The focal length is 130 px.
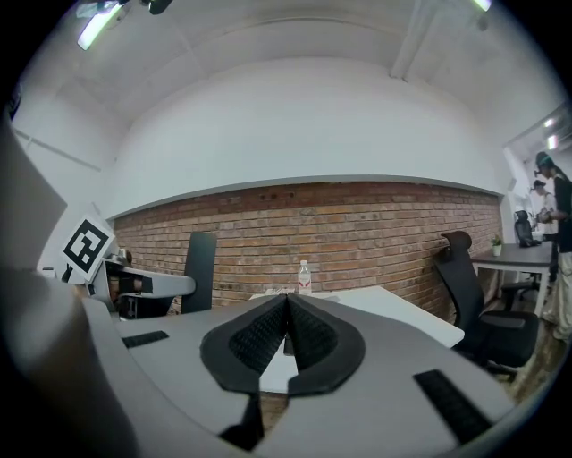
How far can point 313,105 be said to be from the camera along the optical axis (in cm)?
78.0

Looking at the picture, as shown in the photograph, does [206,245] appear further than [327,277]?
No

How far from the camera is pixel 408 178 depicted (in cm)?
69.2

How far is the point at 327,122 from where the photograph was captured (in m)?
0.752

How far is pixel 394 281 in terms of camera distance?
0.734 m

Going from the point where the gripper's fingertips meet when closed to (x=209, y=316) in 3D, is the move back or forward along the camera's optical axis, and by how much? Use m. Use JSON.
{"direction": "back", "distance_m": 0.042}

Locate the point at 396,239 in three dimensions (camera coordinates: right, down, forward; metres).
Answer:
(0.738, 0.077, 0.766)

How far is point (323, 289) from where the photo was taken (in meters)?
0.781

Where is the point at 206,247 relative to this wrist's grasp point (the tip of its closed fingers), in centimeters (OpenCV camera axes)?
(-13.3, -1.9, 10.6)

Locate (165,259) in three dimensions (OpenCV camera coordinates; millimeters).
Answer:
(-1052, 278, 928)

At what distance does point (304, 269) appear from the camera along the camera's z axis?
24.89 inches

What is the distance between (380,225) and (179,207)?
60.66 inches

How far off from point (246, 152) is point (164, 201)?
80.3 cm

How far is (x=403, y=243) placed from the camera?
756 millimetres

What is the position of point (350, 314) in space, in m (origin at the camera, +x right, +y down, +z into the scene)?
(0.040, 0.054, 0.071)

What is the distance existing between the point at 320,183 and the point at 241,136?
0.623 meters

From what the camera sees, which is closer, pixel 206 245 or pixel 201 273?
pixel 201 273

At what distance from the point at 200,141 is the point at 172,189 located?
41.6 cm

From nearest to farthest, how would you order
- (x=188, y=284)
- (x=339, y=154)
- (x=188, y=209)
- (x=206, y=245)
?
(x=188, y=284)
(x=206, y=245)
(x=339, y=154)
(x=188, y=209)

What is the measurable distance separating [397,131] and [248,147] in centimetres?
107.4

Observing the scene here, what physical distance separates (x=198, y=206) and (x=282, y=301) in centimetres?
110.4

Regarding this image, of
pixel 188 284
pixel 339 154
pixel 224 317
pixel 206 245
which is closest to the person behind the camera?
pixel 224 317

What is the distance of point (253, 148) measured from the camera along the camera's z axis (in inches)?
30.37

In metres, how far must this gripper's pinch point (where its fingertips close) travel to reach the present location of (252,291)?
0.831

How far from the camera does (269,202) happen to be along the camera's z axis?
34.62 inches

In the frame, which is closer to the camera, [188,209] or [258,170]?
[258,170]

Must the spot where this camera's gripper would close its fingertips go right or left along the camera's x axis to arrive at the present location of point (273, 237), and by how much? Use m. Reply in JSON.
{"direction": "left", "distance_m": 0.075}
